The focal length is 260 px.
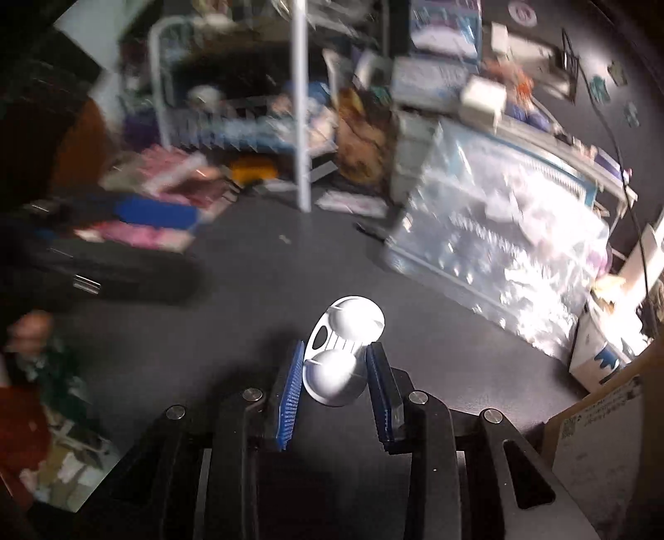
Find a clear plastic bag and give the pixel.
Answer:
(498, 245)

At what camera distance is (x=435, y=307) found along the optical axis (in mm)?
205

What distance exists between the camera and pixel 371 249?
0.844 ft

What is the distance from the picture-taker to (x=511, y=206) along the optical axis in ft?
0.628

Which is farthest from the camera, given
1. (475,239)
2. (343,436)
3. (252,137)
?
(252,137)

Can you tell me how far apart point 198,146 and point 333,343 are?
0.407 m

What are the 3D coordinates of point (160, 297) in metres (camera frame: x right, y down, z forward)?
(-0.163, 0.014, 0.205)

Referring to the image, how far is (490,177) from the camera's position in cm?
19.8

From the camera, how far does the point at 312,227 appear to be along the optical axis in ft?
0.933

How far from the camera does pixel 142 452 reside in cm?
4.5

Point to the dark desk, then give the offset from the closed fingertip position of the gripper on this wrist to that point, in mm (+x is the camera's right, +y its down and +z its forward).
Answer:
(233, 299), offset (-85, -22, 77)

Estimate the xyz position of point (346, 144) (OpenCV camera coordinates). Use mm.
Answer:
(21, -191, 315)

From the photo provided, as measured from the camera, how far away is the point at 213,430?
62 millimetres

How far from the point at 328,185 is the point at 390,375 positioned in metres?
0.329

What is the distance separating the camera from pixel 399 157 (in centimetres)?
28.4

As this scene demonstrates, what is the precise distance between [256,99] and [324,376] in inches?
12.63

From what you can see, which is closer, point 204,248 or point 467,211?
point 467,211

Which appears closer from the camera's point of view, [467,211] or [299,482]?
[299,482]

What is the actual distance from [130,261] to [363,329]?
0.963 ft
